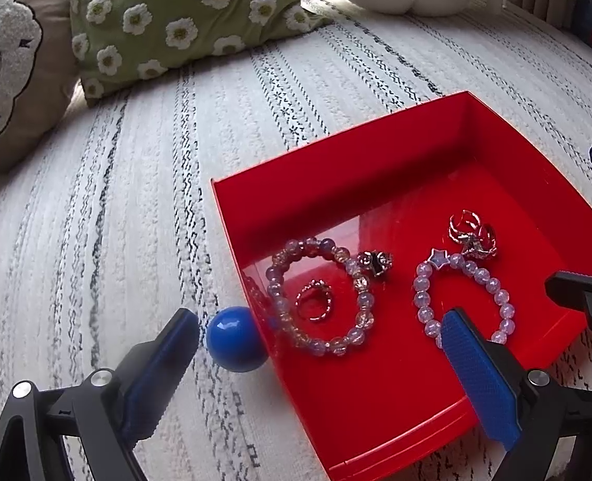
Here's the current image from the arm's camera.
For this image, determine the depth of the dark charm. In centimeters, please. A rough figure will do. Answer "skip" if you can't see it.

19 cm

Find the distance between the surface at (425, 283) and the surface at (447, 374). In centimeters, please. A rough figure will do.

6 cm

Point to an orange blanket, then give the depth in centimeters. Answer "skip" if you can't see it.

skip

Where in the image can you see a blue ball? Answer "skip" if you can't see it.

(236, 338)

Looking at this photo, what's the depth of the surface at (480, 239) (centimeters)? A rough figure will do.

18 cm

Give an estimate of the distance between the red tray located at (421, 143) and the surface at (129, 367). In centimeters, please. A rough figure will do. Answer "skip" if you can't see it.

23 cm

